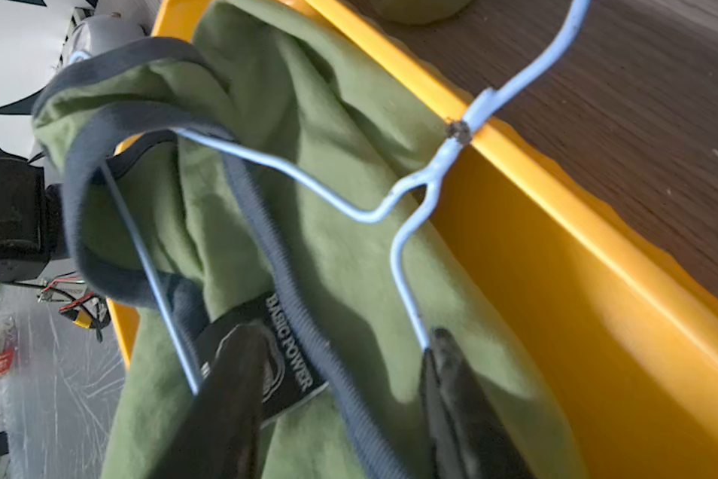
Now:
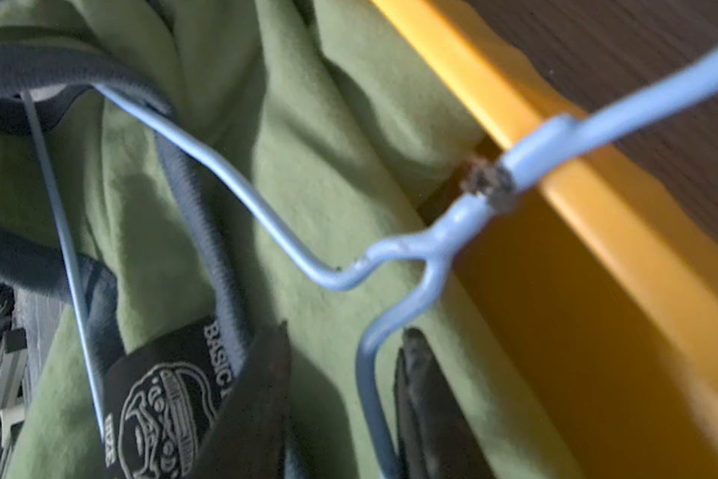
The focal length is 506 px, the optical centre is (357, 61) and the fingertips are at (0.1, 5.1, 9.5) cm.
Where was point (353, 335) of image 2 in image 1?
[383, 250]
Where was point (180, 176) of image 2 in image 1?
[247, 190]
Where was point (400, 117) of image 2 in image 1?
[396, 133]
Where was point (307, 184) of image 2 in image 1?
[339, 181]
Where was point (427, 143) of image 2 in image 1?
[413, 145]
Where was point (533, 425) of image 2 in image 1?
[490, 316]
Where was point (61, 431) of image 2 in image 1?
[155, 398]
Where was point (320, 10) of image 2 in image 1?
[339, 70]
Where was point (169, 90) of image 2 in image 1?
[234, 133]
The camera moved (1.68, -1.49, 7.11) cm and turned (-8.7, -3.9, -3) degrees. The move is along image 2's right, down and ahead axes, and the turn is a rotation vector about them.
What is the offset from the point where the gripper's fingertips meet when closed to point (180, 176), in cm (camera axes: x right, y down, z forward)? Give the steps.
Match in image 1: (247, 190)
Lens distortion: small
With the camera's turn undone = (247, 190) rotated by (8.7, 3.9, 3) degrees = (281, 105)
Disparity in x = 281 - 180 = 101 px
Pixels from centre = 281 - 357 = -76 px
Depth = (focal length * move right - pixels from centre * move ahead) / disparity = (506 * 1.68 - (-76) * 7.11) / 101 = (850.08 - (-540.36)) / 101 = 1390.44 / 101 = 13.8 cm
Right of the camera ≈ -4.8 cm
Down from the camera ≈ 2.9 cm
From the fingertips = (right, down, depth) - fingertips = (-4.8, 2.9, 13.8) - (0.1, 5.1, 9.5) = (-4.9, -2.2, 4.3) cm
Between the fingers? no
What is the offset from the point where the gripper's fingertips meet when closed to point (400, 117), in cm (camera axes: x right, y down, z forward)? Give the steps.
Match in image 1: (396, 133)
Lens distortion: small
With the camera's turn undone = (396, 133) rotated by (8.7, 3.9, 3) degrees = (429, 59)
Disparity in y = 59 - 117 = -58 px
Pixels from centre = 59 - 61 = -2 px
Depth = (focal length * move down - pixels from centre * move ahead) / disparity = (506 * (-1.49) - (-2) * 7.11) / (-58) = (-753.94 - (-14.22)) / (-58) = -739.72 / (-58) = 12.8 cm
Right of the camera = (x - centre x) * depth / focal length = (400 - 357) * 12.8 / 506 = 1.1 cm
Down from the camera = (y - centre y) * depth / focal length = (117 - 61) * 12.8 / 506 = 1.4 cm
From the fingertips = (right, down, depth) - fingertips = (1.1, 1.4, 12.8) - (0.1, 5.1, 9.5) = (1.0, -3.7, 3.3) cm
Between the fingers? no
